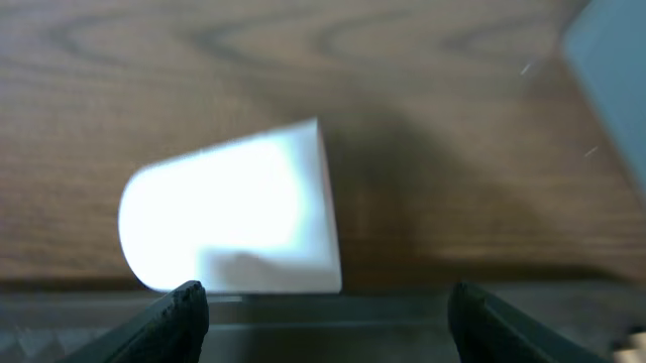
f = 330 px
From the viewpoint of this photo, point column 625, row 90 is 213 mm away.
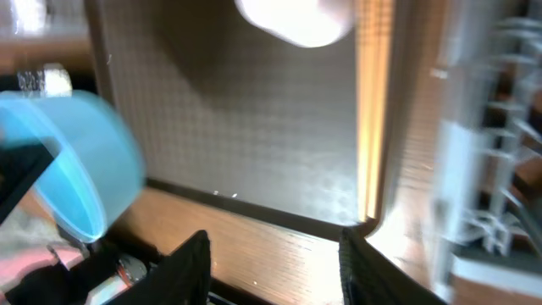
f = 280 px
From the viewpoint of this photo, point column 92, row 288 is 458 mm away.
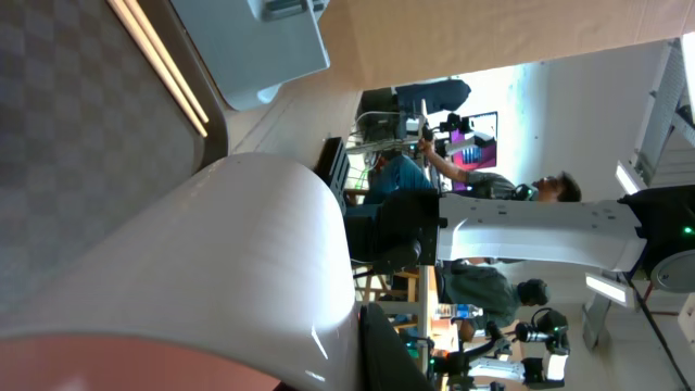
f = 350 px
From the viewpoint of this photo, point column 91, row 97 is 191 mm away.
